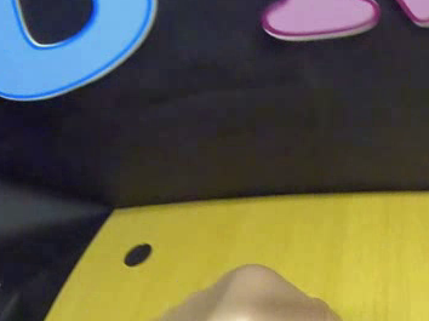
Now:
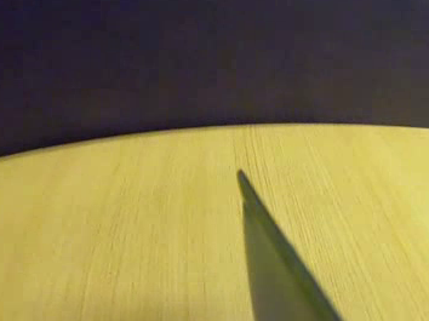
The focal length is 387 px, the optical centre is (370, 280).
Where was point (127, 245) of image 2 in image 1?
[411, 282]
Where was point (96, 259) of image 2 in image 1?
[389, 289]
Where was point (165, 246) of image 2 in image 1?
out of view
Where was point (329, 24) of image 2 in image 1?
out of view
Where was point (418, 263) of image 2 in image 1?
out of view
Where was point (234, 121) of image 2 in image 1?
out of view
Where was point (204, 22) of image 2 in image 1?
out of view
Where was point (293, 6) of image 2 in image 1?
out of view
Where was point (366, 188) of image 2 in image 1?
out of view
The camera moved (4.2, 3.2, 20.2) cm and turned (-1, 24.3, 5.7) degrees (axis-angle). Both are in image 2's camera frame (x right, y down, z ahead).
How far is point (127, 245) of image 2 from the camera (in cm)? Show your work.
In image 1: (411, 282)
Lens distortion: too large to triangulate
Depth ≈ 27.2 cm
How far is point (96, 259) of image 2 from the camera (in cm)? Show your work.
In image 1: (389, 289)
Lens distortion: too large to triangulate
Depth ≈ 25.6 cm
